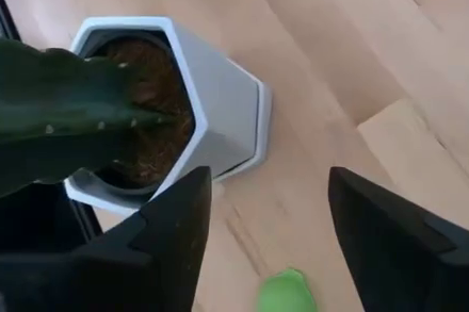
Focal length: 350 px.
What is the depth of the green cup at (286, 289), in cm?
32.2
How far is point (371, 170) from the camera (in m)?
0.28
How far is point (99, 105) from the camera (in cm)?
18.8
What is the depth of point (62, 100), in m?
0.17
